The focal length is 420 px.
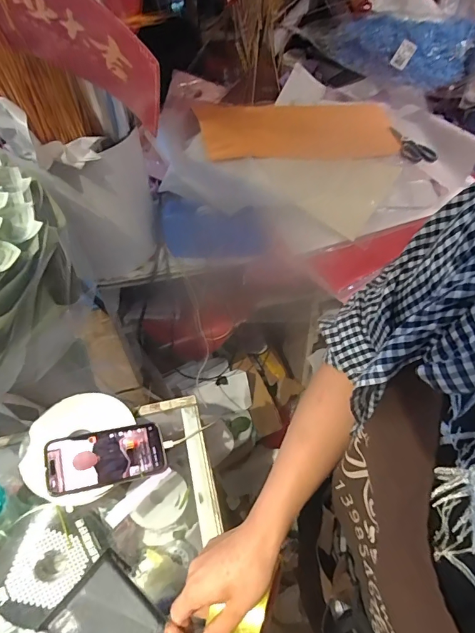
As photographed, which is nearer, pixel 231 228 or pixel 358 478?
pixel 358 478

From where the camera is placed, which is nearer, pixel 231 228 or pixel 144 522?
pixel 144 522

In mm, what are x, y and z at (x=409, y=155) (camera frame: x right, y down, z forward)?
(435, -404, 1049)

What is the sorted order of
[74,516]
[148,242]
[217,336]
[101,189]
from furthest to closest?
[217,336] > [148,242] > [101,189] > [74,516]

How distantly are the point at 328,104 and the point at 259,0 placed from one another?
30.0 centimetres

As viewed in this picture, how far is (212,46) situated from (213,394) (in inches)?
40.32

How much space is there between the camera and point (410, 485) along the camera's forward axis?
0.803ft

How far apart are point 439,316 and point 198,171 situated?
0.773m

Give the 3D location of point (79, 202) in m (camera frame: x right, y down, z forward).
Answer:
(-0.275, -0.196, 0.748)

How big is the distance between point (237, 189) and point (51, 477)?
0.665 metres

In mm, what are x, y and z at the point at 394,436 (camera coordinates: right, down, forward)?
(107, 82, 274)

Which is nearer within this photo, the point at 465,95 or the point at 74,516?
the point at 74,516

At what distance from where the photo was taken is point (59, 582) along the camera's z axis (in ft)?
1.756

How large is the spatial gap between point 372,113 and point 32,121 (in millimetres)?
924

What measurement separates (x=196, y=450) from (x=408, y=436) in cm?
38.0

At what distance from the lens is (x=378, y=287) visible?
1.228 ft

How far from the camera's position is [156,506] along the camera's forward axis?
0.608 metres

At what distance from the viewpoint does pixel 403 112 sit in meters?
1.177

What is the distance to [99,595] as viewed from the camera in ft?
1.308

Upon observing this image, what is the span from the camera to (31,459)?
554 millimetres

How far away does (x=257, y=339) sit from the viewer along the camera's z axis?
1365 mm

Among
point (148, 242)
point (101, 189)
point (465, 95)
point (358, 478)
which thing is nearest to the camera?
point (358, 478)

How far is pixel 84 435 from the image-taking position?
0.562 meters
